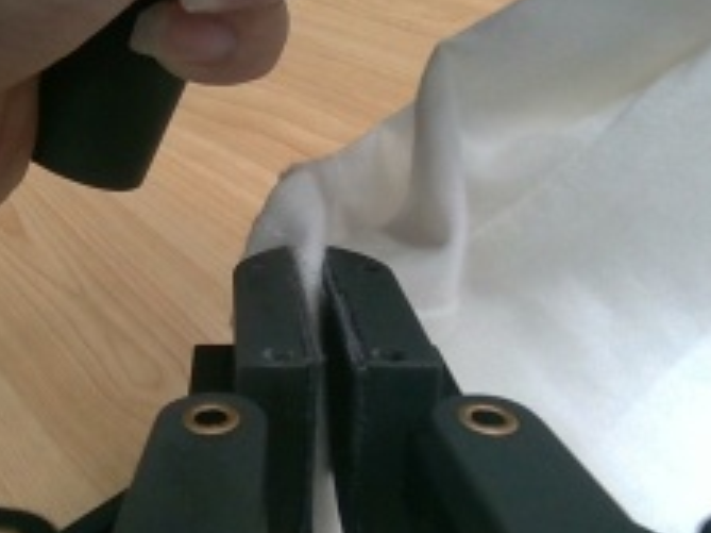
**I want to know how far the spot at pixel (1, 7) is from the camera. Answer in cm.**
Roughly 5.7 centimeters.

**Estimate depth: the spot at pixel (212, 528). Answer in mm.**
62 millimeters or so.

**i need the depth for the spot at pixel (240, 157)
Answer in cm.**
The camera is 28.7 centimeters from the spot at pixel (240, 157).

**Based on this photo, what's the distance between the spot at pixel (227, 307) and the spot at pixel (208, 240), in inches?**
roughly 1.4 inches

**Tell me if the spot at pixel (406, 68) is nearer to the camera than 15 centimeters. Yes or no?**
No

